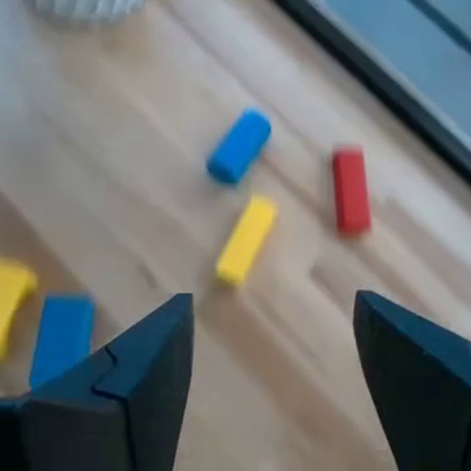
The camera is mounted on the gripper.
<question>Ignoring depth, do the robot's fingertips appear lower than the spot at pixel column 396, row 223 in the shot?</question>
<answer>yes</answer>
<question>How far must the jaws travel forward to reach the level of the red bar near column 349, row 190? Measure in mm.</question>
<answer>266 millimetres</answer>
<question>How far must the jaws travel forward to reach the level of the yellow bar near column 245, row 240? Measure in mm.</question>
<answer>218 millimetres</answer>
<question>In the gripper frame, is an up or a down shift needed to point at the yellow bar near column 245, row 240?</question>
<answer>down</answer>
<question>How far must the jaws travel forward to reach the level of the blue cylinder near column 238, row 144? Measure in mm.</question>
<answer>263 millimetres</answer>
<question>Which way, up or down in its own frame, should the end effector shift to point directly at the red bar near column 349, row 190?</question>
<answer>down</answer>
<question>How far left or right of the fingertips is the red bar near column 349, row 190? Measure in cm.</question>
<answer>right: 8.8 centimetres</answer>
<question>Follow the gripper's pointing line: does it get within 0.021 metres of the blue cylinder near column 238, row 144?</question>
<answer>yes</answer>
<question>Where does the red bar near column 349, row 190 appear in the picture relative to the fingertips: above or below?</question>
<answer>above</answer>
